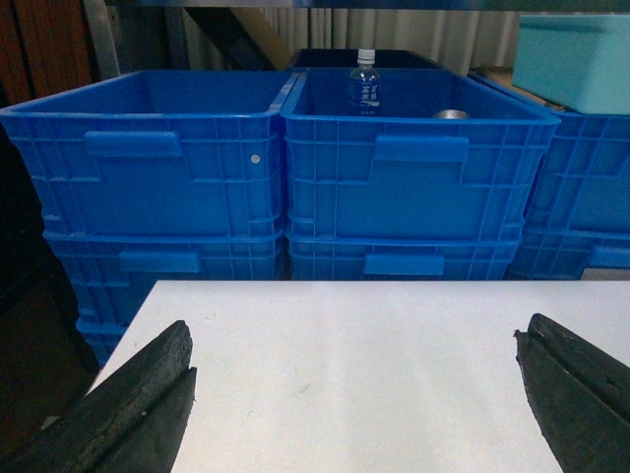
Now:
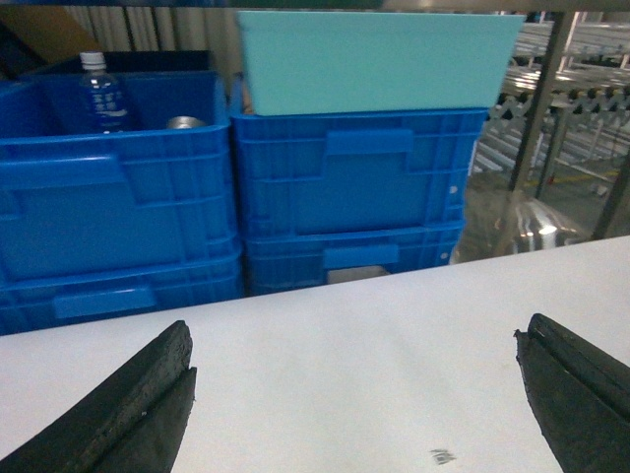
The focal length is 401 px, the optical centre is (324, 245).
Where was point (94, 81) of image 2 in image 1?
[362, 74]
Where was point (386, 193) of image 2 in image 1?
out of view
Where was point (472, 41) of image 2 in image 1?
out of view
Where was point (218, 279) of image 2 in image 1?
[496, 260]
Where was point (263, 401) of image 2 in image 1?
hidden
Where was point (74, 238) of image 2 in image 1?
[398, 207]
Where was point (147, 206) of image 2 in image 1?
[469, 186]
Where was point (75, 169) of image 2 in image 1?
[435, 148]
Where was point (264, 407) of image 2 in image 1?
hidden
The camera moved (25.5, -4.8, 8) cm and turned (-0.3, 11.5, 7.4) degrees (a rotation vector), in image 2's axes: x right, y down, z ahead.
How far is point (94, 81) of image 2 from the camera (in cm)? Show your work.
Match in image 1: (362, 74)
Lens distortion: small
With the camera's turn undone = (362, 74) rotated by (0.3, -11.5, -7.4) degrees = (259, 72)
Parallax in x = 259 - 94 = 165 px
Pixels from centre = 259 - 324 = -65 px
Depth = (focal length * move right - pixels from centre * move ahead) / parallax = (401 * 25.5 - (-65) * 8) / 165 = (10225.5 - (-520)) / 165 = 10745.5 / 165 = 65.1 cm
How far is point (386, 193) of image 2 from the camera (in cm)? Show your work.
Match in image 1: out of view, so can't triangulate
Estimated depth: about 53.2 cm
